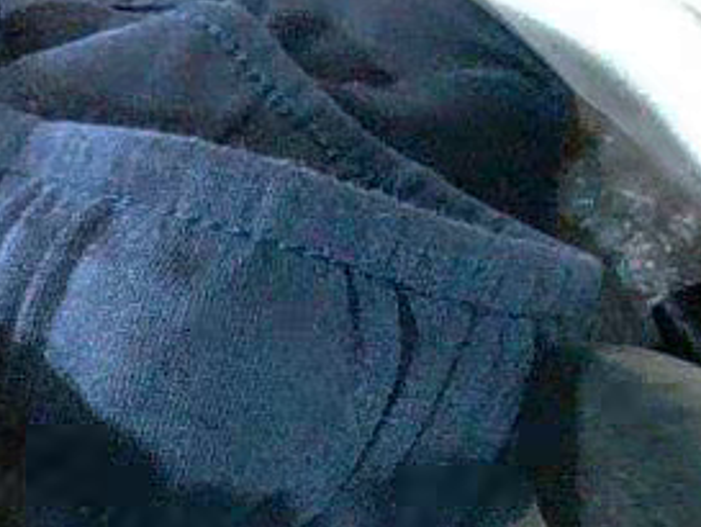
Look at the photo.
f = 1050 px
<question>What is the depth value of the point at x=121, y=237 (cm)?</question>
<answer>Depth: 9.5 cm.</answer>
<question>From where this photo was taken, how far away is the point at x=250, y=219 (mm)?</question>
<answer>The depth is 94 mm.</answer>
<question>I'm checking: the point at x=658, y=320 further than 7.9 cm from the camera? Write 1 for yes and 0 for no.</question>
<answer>1</answer>
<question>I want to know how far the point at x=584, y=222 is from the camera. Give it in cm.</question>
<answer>Roughly 18.4 cm from the viewpoint.</answer>
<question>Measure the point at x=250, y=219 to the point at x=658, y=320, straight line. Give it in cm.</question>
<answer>Approximately 10.1 cm.</answer>
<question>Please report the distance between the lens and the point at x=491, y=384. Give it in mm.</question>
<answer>103 mm from the camera.</answer>
